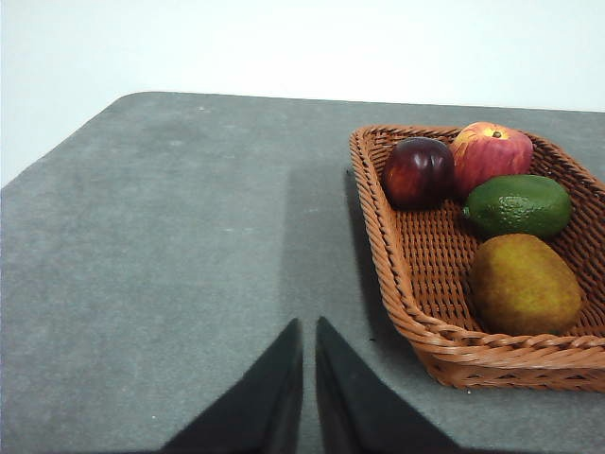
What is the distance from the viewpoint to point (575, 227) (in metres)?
0.340

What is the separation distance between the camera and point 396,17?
0.643 m

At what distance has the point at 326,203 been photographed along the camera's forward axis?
420mm

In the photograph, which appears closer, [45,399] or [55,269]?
[45,399]

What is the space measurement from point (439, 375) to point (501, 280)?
0.068m

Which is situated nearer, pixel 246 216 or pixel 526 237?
pixel 526 237

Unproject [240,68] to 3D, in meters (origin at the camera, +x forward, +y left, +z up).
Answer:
(0.679, 0.109, 0.251)

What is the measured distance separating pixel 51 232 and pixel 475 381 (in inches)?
13.35

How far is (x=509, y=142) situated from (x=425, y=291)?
0.163 m

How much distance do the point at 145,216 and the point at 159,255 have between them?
65 mm

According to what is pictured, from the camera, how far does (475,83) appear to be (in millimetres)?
703

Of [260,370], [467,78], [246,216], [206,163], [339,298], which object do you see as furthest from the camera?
[467,78]

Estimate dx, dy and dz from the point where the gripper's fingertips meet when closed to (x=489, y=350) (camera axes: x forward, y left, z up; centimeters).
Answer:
(7.5, -8.1, -2.7)

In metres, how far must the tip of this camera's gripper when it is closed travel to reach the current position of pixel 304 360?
0.144

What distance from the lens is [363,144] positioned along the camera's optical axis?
0.394 metres

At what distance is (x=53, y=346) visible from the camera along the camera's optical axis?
0.259 m

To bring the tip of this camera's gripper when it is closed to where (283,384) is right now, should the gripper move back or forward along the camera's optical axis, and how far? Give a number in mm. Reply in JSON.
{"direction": "back", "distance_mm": 38}

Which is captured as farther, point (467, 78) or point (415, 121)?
point (467, 78)

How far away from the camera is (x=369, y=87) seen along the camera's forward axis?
70.2 cm

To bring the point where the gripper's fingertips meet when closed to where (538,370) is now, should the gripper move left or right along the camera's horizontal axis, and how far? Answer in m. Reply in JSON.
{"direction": "right", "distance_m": 0.108}

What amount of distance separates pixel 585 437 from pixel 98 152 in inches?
20.20

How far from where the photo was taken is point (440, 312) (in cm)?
28.6

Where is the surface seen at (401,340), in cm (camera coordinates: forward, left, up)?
(27.5, -5.8, -7.2)

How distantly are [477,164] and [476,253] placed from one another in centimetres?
11.6

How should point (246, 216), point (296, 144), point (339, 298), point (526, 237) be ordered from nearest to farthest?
1. point (526, 237)
2. point (339, 298)
3. point (246, 216)
4. point (296, 144)

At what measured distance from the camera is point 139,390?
0.237m

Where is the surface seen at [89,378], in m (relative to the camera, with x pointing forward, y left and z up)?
(0.241, 0.123, -0.084)
